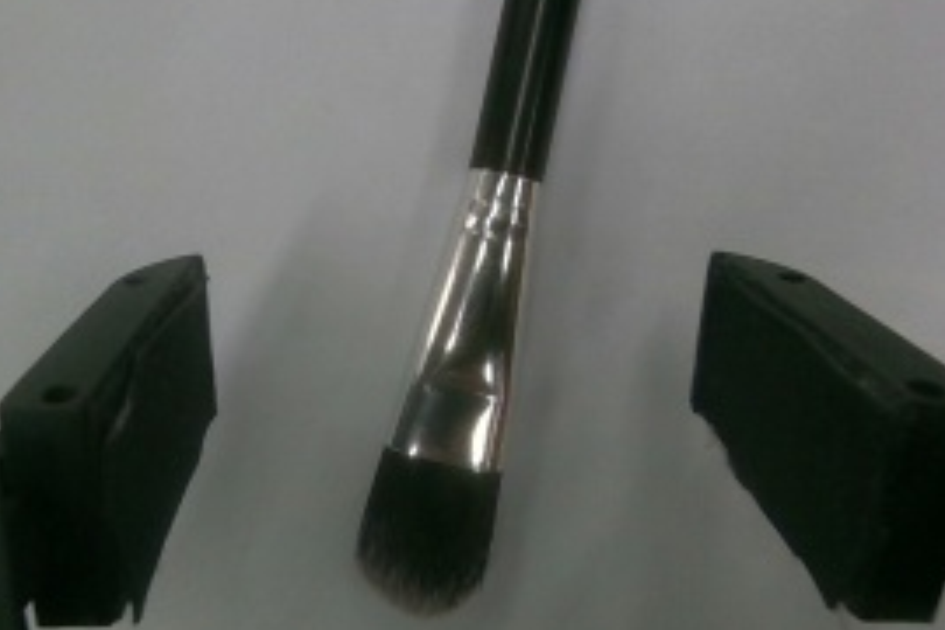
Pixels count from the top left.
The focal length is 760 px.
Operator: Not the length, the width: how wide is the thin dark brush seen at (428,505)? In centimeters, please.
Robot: ~2.0 cm
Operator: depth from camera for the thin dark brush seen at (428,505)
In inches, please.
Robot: ~4.5 in
